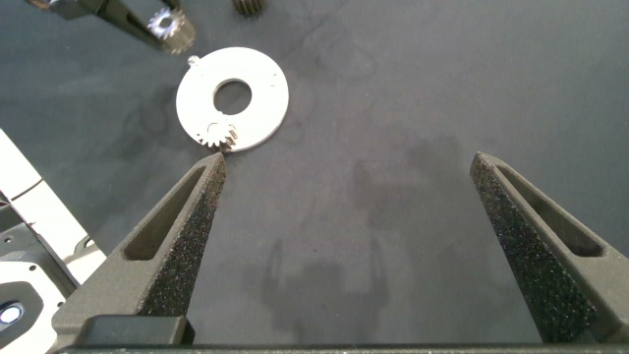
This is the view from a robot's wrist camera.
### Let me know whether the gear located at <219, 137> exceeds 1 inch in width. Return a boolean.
true

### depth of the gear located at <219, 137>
The gear located at <219, 137> is at a depth of 14.5 inches.

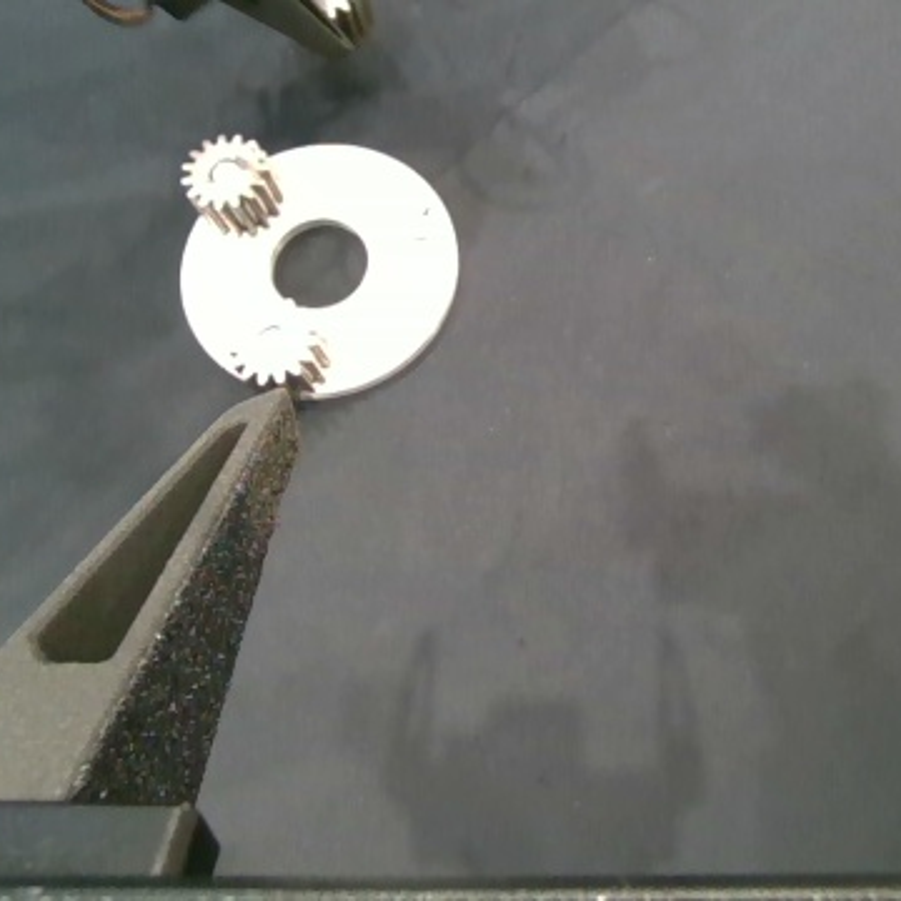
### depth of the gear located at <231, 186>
The gear located at <231, 186> is at a depth of 15.3 inches.

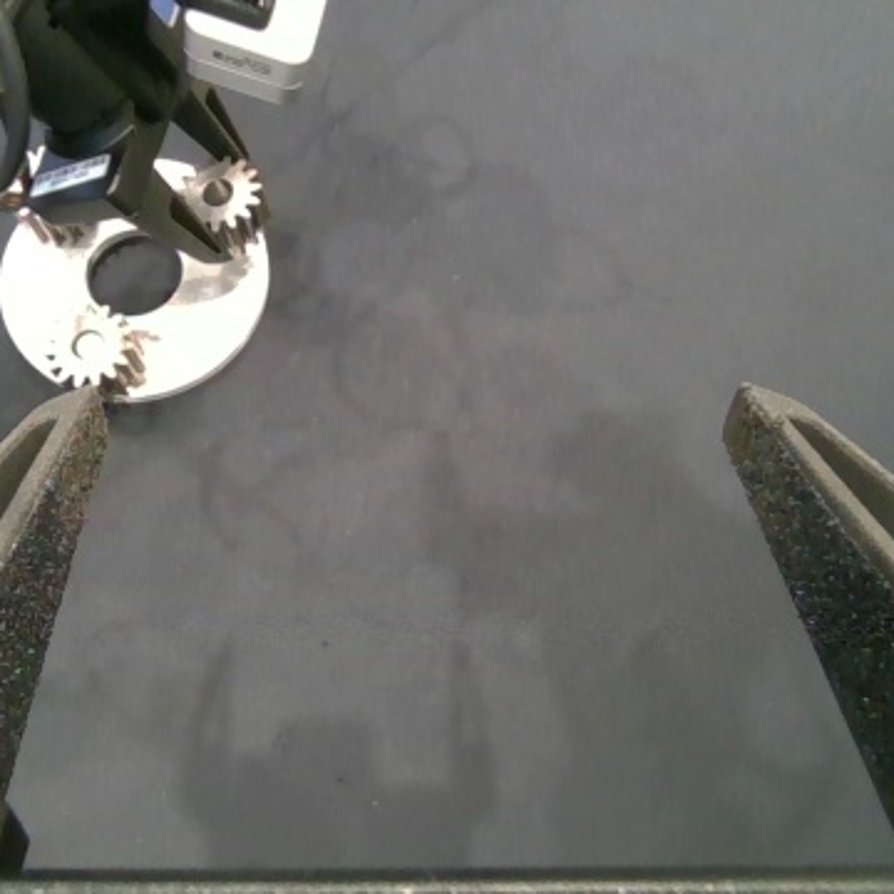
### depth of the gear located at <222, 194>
The gear located at <222, 194> is at a depth of 15.4 inches.

